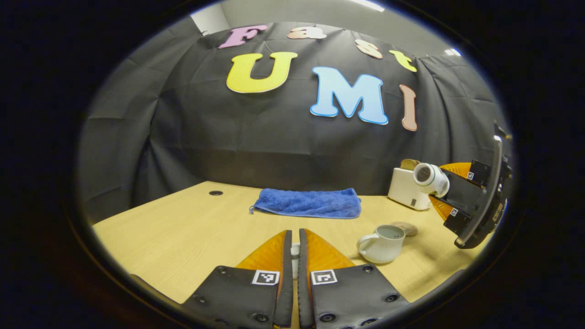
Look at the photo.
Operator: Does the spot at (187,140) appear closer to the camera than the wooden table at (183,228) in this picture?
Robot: No.
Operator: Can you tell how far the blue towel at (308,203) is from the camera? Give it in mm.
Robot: 446 millimeters from the camera.
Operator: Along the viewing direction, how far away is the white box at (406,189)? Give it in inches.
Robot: That's 18.4 inches.
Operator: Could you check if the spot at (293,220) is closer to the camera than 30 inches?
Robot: Yes.
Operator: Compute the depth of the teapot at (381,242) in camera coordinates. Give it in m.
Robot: Around 0.174 meters.
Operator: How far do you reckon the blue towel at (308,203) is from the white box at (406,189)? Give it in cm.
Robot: Estimated: 44.1 centimeters.
